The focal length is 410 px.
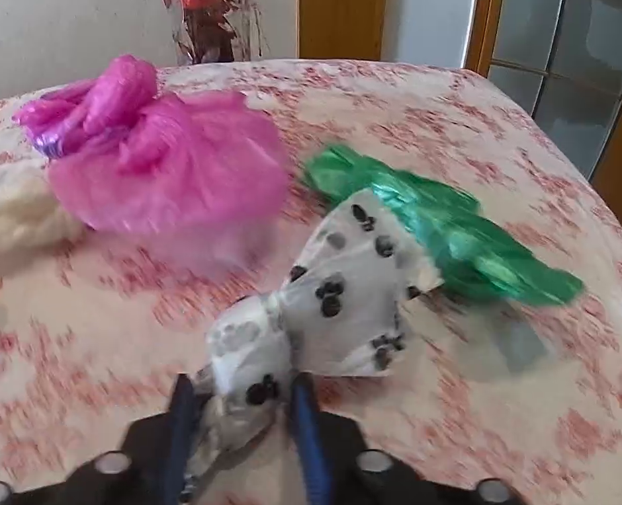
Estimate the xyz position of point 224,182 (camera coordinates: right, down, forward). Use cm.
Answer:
(-3.3, -2.8, 15.4)

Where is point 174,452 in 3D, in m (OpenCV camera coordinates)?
(-0.029, 0.044, 0.078)

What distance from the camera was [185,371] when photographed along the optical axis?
0.13 meters

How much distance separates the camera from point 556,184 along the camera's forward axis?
24.9 cm

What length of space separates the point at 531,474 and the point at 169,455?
0.402ft

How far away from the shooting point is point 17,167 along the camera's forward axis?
21.9 cm

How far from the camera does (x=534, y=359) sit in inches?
5.86

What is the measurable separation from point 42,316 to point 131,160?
7.8 centimetres

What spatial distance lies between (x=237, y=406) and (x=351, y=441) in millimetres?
34

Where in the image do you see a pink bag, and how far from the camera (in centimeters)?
(173,168), 15.4 centimeters

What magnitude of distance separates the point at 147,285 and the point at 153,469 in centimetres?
10.1

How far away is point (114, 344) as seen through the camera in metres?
0.14

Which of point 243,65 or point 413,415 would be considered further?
point 243,65

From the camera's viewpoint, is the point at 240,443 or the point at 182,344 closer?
the point at 240,443

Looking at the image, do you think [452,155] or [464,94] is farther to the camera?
[464,94]

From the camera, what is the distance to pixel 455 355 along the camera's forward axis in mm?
148

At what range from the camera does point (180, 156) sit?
0.16m

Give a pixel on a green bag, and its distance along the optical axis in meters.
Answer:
(444,234), 0.154 meters

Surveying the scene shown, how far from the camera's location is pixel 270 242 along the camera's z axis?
18.1 centimetres
